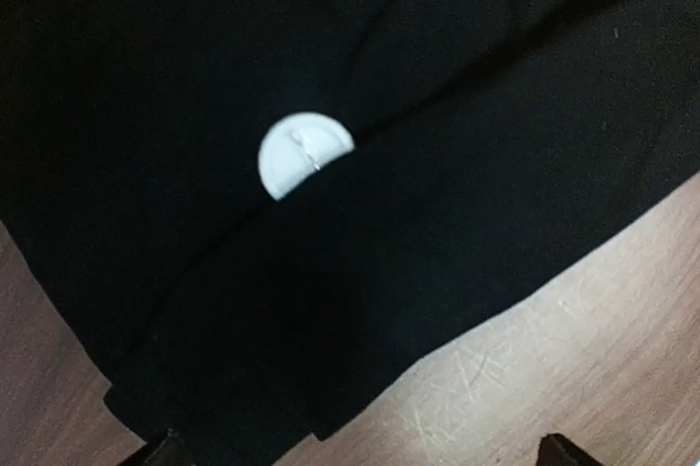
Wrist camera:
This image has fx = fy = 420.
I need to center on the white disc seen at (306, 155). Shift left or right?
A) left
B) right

A

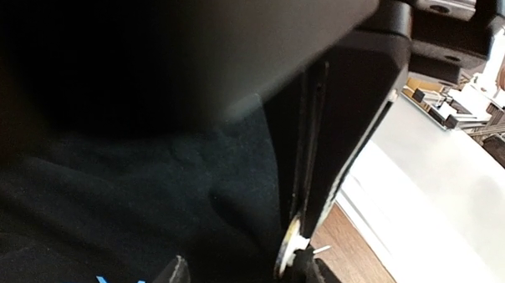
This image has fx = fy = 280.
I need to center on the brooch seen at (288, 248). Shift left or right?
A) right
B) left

A

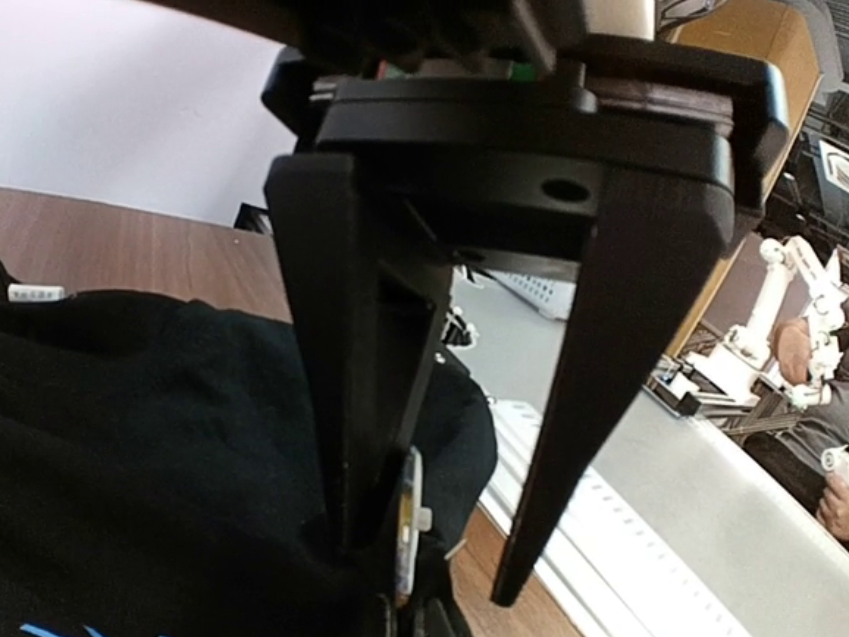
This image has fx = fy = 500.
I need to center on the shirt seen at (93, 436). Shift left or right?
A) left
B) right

A

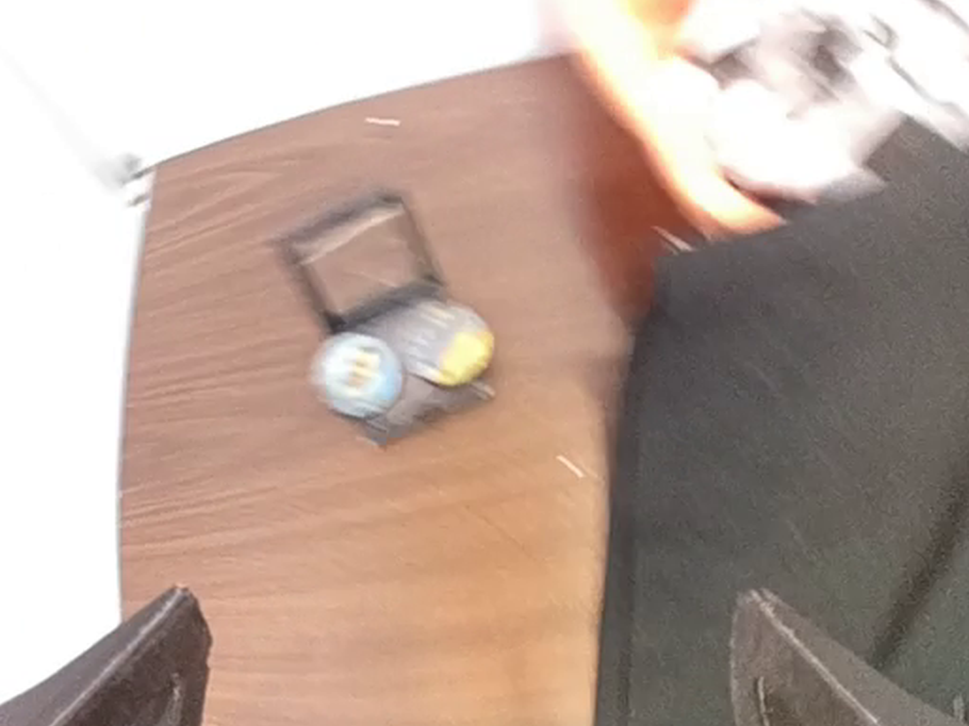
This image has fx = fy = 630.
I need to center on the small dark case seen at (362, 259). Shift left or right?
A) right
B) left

B

